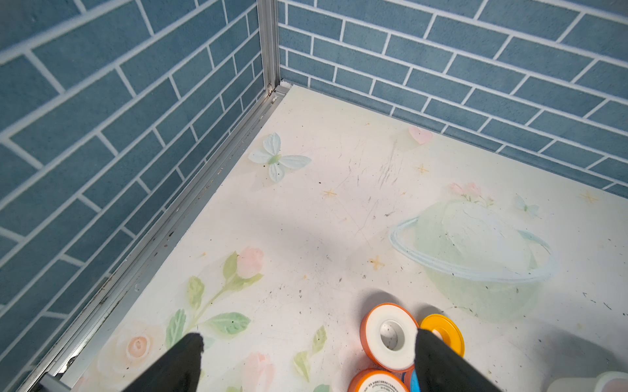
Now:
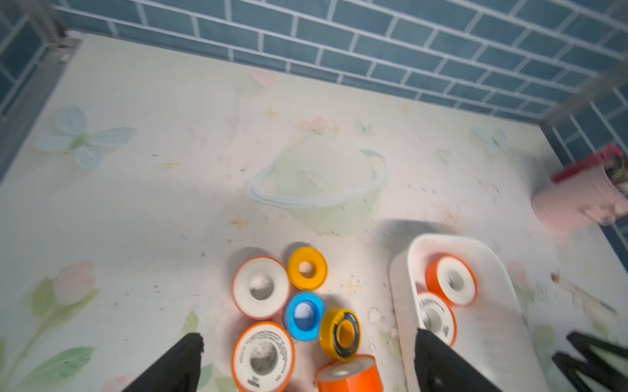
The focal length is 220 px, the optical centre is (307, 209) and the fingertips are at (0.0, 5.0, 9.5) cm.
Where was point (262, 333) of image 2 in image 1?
[385, 384]
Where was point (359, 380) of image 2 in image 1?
out of view
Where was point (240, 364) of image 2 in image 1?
out of view
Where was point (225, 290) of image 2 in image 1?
[352, 321]
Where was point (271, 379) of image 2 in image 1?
out of view
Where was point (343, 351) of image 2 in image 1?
out of view
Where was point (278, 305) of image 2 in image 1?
[406, 363]
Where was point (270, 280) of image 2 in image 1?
[398, 333]
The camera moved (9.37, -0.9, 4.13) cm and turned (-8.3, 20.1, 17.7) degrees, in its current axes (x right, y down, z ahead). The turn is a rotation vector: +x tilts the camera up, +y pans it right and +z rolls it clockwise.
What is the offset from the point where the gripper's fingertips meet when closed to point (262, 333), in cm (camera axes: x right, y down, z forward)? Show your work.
In image 1: (385, 384)
Lens distortion: small
Corrected for the turn = (385, 384) rotated by (8.3, -20.1, -17.7) degrees = (339, 310)
Disparity in x = 339 - 262 = 77 px
Pixels from centre = 339 - 307 = 32 px
Depth = (focal length * move right - pixels from centre * move ahead) / disparity = (220 * 9.37 - 32 * 4.13) / 77 = (2061.4 - 132.16) / 77 = 1929.24 / 77 = 25.1 cm
Right of the camera ≈ -5.1 cm
Down from the camera ≈ 13.2 cm
From the fingertips = (right, down, depth) - fingertips = (-5.1, 13.2, 25.1) - (0.0, 5.0, 9.5) = (-5.1, 8.2, 15.6) cm
Between the fingers? no
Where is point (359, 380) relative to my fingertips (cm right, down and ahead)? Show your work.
In image 1: out of view, so can't triangulate
Depth ≈ 22.6 cm
Right of the camera ≈ 5.4 cm
Down from the camera ≈ 16.4 cm
From the fingertips = (right, down, depth) - fingertips = (5.4, 16.4, 22.6) - (0.0, 5.0, 9.5) = (5.4, 11.4, 13.1) cm
Between the fingers? no
